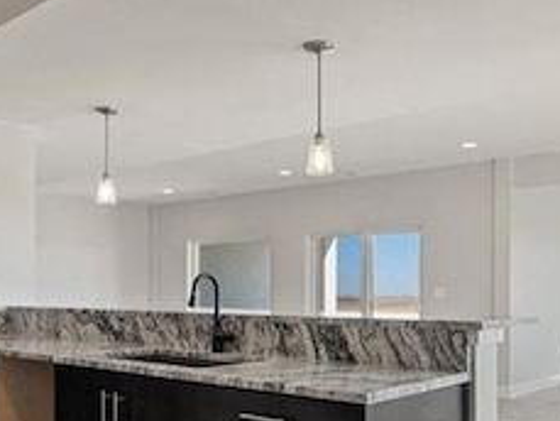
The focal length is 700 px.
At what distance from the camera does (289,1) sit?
300 centimetres

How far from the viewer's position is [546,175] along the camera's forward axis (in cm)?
741

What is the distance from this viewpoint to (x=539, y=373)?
810 cm

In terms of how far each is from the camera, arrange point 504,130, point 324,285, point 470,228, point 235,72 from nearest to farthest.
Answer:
point 235,72, point 504,130, point 470,228, point 324,285

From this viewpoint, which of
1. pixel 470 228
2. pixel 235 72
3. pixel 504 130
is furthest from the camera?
pixel 470 228

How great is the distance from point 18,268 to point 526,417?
4.62 metres

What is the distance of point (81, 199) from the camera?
10301 millimetres

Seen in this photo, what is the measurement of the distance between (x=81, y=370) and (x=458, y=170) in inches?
234

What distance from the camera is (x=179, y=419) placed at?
249 cm

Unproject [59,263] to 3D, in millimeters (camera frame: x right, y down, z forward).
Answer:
(-3140, 787, 9947)

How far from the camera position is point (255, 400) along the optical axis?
7.39 feet

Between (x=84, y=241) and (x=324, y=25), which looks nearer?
(x=324, y=25)

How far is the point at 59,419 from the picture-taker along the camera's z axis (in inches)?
117

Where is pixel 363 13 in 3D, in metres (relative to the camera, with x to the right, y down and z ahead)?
(0.35, -0.82, 3.17)

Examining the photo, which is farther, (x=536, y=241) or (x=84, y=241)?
(x=84, y=241)

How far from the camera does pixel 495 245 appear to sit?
7622 mm

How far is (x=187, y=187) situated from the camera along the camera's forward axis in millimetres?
9466

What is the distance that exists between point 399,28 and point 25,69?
1888mm

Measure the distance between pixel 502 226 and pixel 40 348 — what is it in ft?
18.0

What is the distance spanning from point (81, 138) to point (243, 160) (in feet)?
7.02

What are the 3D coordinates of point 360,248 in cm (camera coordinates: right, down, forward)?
(101, 52, 891)

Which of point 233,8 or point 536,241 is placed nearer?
point 233,8

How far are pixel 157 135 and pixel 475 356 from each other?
389cm
